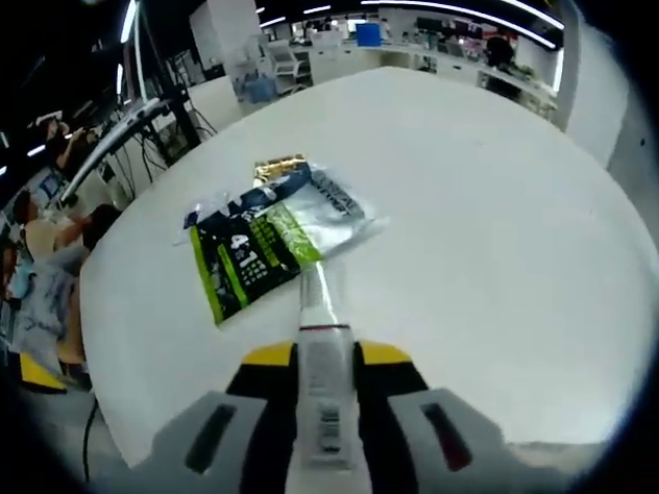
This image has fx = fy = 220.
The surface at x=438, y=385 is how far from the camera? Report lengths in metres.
0.100
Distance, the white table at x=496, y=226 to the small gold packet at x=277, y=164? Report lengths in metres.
0.244
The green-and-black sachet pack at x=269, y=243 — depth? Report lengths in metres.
0.172
